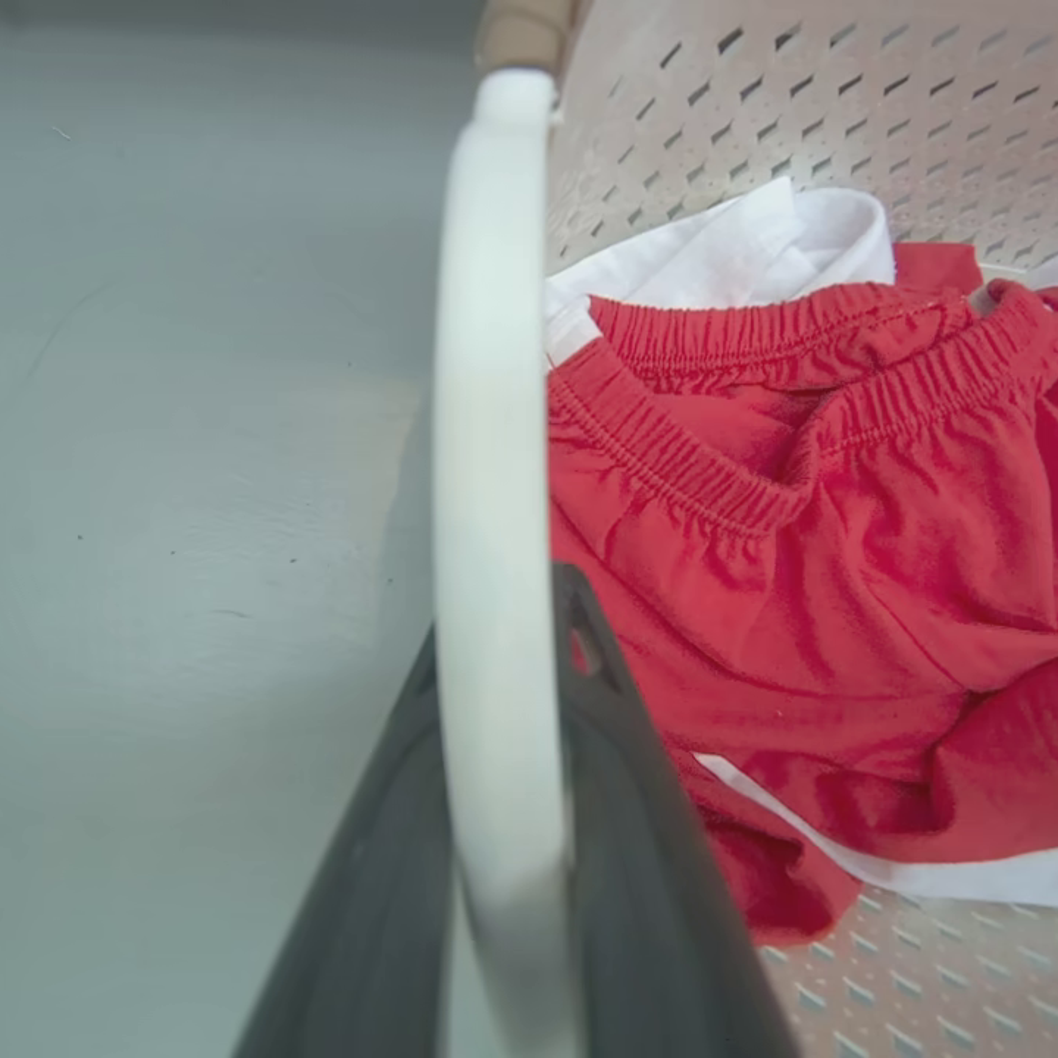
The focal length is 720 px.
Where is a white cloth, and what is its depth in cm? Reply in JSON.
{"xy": [778, 244], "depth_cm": 19.7}
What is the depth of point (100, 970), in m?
0.218
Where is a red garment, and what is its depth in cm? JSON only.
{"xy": [888, 482], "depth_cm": 18.6}
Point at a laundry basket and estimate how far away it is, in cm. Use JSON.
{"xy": [1019, 115], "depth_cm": 17.3}
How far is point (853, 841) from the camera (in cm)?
19.9
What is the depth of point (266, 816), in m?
0.227
